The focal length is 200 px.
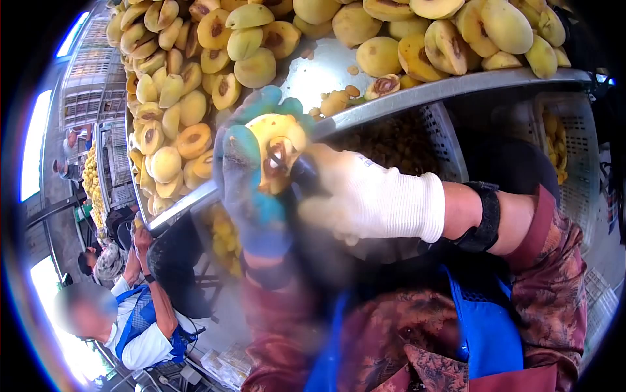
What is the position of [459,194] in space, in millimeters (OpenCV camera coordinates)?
(94, -4, 124)

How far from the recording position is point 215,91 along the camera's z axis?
0.256 m

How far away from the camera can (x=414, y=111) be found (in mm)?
525

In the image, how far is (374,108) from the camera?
0.609 feet

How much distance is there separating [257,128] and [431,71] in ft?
0.623

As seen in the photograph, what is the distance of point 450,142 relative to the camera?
1.057 feet

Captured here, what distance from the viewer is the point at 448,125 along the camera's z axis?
31.4cm

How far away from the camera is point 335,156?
15.0 cm

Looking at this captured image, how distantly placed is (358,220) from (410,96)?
0.138 meters

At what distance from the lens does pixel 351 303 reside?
21.3 cm

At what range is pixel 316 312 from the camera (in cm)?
22.5

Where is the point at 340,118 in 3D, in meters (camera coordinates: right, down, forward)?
(0.011, -0.085, 0.198)

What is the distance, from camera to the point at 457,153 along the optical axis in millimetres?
320

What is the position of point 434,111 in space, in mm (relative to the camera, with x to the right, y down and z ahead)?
(210, -179, 338)
